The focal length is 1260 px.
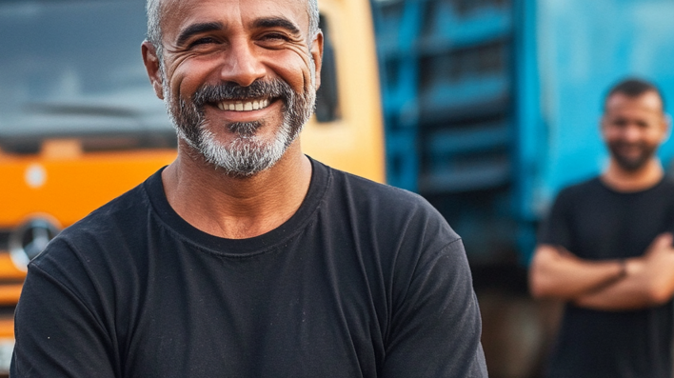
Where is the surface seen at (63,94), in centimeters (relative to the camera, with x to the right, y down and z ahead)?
(-129, -44, 589)

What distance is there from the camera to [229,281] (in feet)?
6.23

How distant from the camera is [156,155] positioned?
18.9 ft

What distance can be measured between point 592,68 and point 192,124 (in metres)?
6.62

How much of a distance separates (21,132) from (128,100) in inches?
21.5

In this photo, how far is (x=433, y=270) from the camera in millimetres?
1980

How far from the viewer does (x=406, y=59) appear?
8869 millimetres

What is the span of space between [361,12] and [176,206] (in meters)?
4.57

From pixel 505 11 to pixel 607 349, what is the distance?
4.23 m

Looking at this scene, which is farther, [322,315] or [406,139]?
[406,139]

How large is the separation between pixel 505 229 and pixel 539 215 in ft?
1.09

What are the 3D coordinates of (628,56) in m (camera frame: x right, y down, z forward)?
(1.93, -0.87, 8.55)

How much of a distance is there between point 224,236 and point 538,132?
20.2 feet

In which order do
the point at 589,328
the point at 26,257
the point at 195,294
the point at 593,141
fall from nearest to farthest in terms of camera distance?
the point at 195,294 < the point at 589,328 < the point at 26,257 < the point at 593,141

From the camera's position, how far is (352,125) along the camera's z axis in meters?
6.14

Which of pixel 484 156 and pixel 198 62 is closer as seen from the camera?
pixel 198 62

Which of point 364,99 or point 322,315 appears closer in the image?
point 322,315

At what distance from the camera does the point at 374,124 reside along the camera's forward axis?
6.35 m

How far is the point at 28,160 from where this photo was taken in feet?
19.2

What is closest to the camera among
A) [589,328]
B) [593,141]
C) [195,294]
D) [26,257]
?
[195,294]

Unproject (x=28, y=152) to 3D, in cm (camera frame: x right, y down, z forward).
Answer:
(-145, -17, 584)

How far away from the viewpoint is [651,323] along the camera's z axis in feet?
14.2

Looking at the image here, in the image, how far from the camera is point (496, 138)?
8.19m
